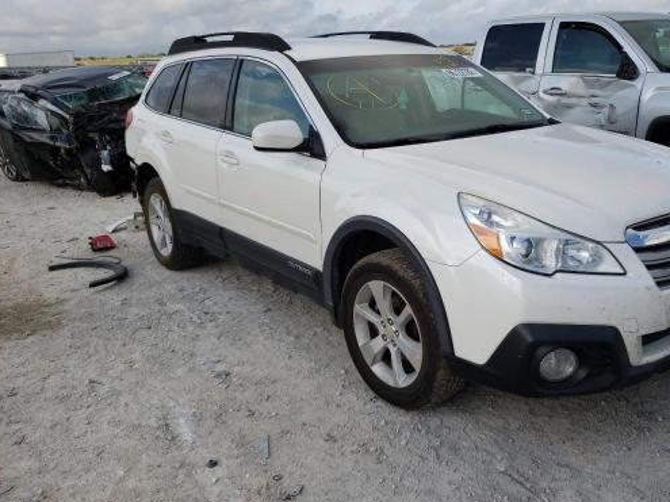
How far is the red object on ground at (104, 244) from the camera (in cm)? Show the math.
Opposite edges: (88, 245), (114, 240)
Real size ≈ 23.6 cm
Size in pixels = √((114 − 88)² + (245 − 240)²) = 26 px
Focal length ≈ 690 px
Depth = focal length × real size ÷ size in pixels = 690 × 23.6 ÷ 26 = 626.3 cm
